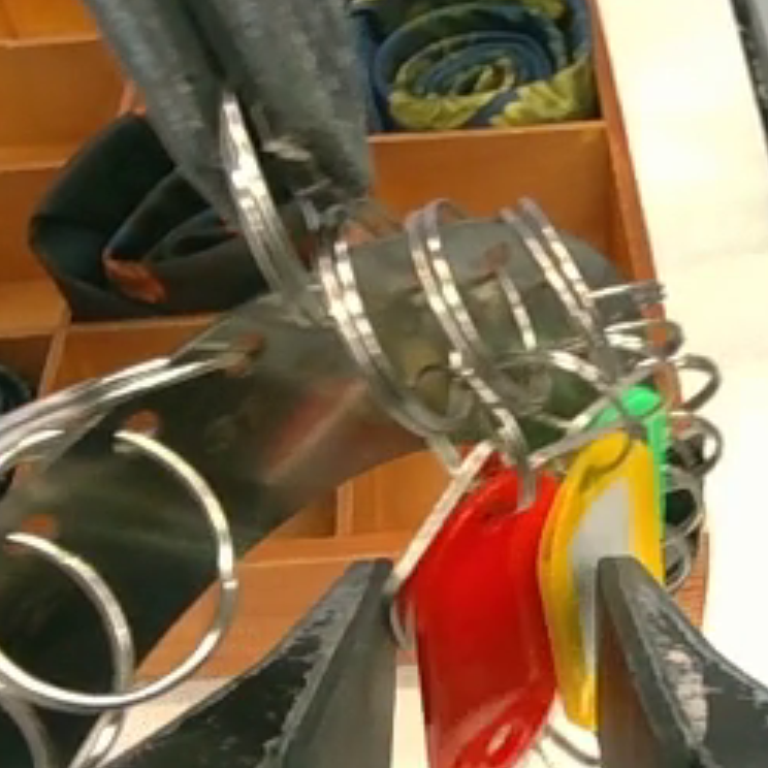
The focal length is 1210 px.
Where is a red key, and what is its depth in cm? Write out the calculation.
Position in the image: (475, 583)
Edge pixels: (416, 631), (546, 631)
Span in pixels = 546 − 416 = 130 px
Physical span ≈ 1.4 cm
Distance = focal length × physical span ÷ span in pixels = 1210 × 1.4 ÷ 130 = 13.0 cm
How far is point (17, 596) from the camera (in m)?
0.110
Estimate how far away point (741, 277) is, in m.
0.419
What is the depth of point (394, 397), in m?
0.108
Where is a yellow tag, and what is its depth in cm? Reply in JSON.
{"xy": [605, 503], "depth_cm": 13.1}
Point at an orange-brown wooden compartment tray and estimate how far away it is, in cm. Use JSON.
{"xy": [13, 78], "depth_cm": 46.4}
